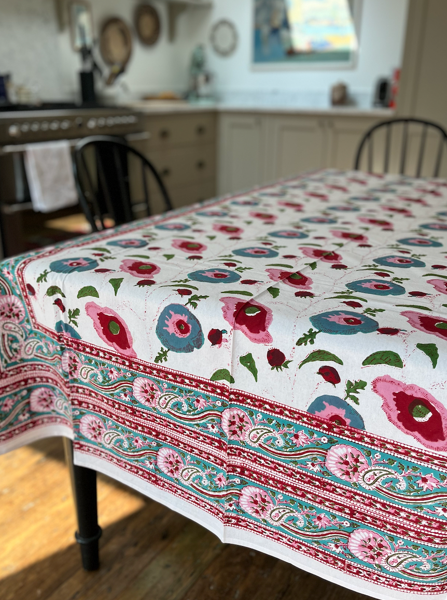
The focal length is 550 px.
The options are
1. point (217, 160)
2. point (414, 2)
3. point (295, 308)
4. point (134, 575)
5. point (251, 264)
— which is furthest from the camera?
point (217, 160)

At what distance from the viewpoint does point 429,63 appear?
3.07 meters

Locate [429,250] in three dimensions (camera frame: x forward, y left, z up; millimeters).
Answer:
(1125, -421, 102)

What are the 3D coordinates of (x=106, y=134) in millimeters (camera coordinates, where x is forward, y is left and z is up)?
(3250, 697, 985)

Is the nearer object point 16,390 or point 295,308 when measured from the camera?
point 295,308

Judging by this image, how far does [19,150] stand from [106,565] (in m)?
2.07

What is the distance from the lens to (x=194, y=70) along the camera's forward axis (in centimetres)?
460

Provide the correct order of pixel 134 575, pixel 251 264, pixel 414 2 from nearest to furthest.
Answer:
1. pixel 251 264
2. pixel 134 575
3. pixel 414 2

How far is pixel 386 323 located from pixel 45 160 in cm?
242

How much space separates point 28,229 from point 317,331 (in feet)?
7.85

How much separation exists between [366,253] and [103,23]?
139 inches

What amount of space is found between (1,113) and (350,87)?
8.53ft

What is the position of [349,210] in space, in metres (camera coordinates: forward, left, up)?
(1.48, -0.34, 0.24)

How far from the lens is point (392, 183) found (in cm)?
190

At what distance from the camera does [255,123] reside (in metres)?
4.08

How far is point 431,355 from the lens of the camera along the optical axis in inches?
26.8

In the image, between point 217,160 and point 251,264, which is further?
point 217,160

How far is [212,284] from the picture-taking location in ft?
2.93

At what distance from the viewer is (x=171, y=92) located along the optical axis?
174 inches

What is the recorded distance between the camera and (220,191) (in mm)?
4465

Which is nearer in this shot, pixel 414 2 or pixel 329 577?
pixel 329 577

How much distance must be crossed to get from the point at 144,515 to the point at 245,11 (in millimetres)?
4107

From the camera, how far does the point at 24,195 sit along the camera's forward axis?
2759mm
